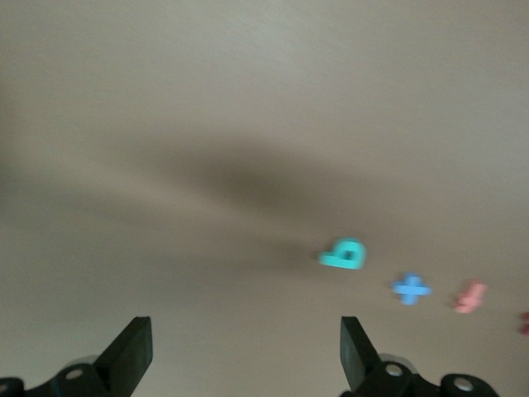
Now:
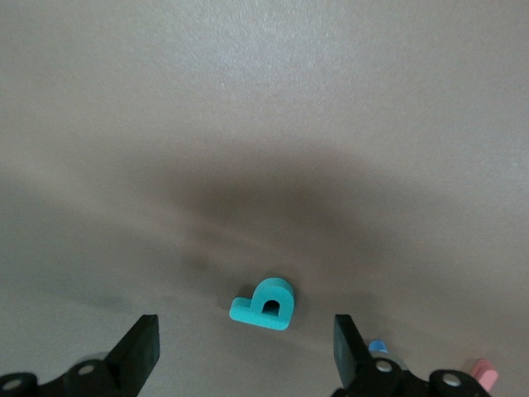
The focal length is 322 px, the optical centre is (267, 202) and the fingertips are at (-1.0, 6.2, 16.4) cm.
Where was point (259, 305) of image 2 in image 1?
[339, 255]
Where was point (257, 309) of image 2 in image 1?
[338, 257]
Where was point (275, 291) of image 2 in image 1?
[351, 245]
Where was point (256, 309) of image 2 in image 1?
[338, 257]
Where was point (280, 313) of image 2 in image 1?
[355, 259]
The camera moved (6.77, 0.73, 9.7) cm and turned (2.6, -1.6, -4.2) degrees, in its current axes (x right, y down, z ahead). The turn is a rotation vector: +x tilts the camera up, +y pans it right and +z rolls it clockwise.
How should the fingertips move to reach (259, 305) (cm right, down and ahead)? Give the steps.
Match in image 1: (339, 255)
Lens distortion: small
Corrected for the turn = (339, 255) rotated by (-2.6, 1.6, 4.2) degrees = (344, 276)
Shift in x = 344 - 259 = 85 px
Pixels from centre = 344 - 267 = 77 px
Depth = (focal length * move right - pixels from centre * move ahead) / shift = (322 * 6.77 - 77 * 9.7) / 85 = (2179.94 - 746.9) / 85 = 1433.04 / 85 = 16.9 cm
Right of the camera = (x - centre x) * depth / focal length = (259 - 267) * 16.9 / 322 = -0.4 cm
Down from the camera = (y - centre y) * depth / focal length = (305 - 202) * 16.9 / 322 = 5.4 cm
From the fingertips = (right, down, depth) - fingertips = (-0.4, 5.4, 16.9) - (-1.0, 6.2, 16.4) = (0.6, -0.8, 0.5) cm
Between the fingers? yes
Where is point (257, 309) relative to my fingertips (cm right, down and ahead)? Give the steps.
Match in image 1: (338, 257)
Lens distortion: small
Corrected for the turn = (338, 257) rotated by (-2.6, 1.6, 4.2) degrees = (343, 278)
Shift in x = 343 - 257 = 86 px
Pixels from centre = 343 - 267 = 76 px
Depth = (focal length * move right - pixels from centre * move ahead) / shift = (322 * 6.77 - 76 * 9.7) / 86 = (2179.94 - 737.2) / 86 = 1442.74 / 86 = 16.8 cm
Right of the camera = (x - centre x) * depth / focal length = (257 - 267) * 16.8 / 322 = -0.5 cm
Down from the camera = (y - centre y) * depth / focal length = (309 - 202) * 16.8 / 322 = 5.6 cm
From the fingertips = (right, down, depth) - fingertips = (-0.5, 5.6, 16.8) - (-1.0, 6.2, 16.4) = (0.5, -0.6, 0.4) cm
Between the fingers? yes
